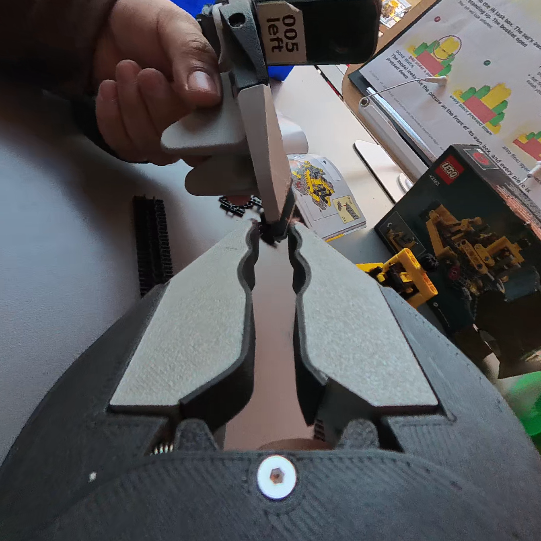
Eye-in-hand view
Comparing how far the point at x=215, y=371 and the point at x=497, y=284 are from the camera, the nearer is the point at x=215, y=371.
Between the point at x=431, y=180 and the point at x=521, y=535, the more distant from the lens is the point at x=431, y=180.
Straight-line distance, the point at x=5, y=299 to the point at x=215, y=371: 14.3 cm.
